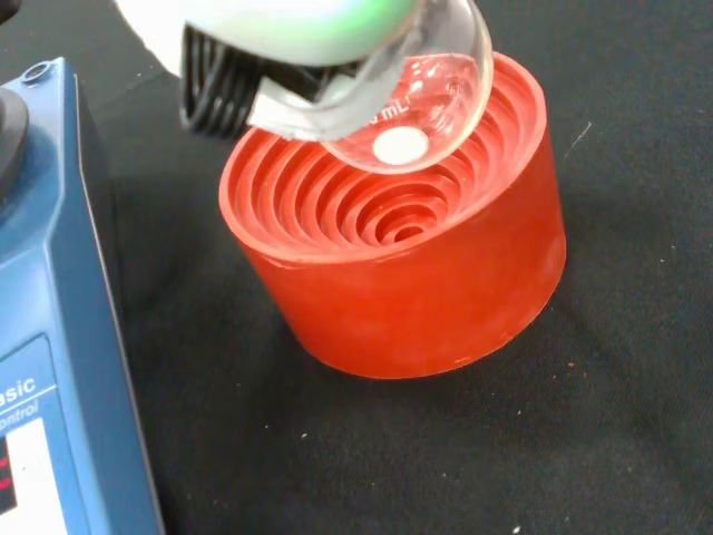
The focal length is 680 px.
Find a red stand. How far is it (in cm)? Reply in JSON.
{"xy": [390, 261], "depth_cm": 15.8}
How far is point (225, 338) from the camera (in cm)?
22.5
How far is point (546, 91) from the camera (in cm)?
26.3
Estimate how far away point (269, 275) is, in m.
0.181
